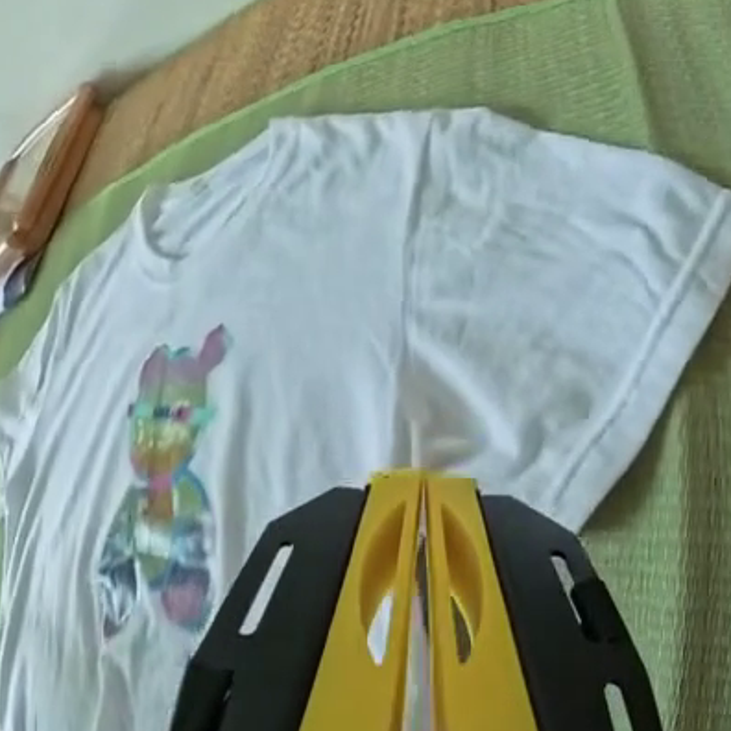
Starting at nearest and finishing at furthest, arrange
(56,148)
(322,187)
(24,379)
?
1. (322,187)
2. (24,379)
3. (56,148)

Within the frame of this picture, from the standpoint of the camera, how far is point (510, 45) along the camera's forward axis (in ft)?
1.25

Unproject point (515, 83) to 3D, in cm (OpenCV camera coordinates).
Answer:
(10.5, -21.6, 36.1)

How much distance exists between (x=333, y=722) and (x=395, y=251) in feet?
1.03

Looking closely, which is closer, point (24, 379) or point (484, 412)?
point (484, 412)

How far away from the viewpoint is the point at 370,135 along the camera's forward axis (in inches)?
16.27

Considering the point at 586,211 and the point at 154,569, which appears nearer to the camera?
the point at 586,211

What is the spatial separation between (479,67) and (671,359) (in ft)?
0.96

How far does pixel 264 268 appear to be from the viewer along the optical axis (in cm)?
41.7

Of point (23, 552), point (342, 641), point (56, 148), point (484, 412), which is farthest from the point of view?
point (56, 148)

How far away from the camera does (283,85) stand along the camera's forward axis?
52.9 cm

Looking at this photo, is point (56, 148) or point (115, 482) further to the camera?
point (56, 148)

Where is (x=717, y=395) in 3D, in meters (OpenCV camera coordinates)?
(0.164, 0.007, 0.210)

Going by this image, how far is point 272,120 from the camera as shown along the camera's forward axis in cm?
48.3

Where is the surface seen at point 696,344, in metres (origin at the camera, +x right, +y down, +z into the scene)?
(0.154, -0.017, 0.217)

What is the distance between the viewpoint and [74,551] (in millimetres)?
431

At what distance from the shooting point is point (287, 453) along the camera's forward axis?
1.082 feet

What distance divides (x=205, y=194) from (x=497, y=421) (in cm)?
39.5

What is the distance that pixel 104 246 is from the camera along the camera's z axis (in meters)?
0.60

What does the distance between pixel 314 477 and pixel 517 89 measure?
0.31 metres

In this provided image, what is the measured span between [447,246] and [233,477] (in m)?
0.21

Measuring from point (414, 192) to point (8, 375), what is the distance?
652 mm

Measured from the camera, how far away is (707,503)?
19.4 centimetres
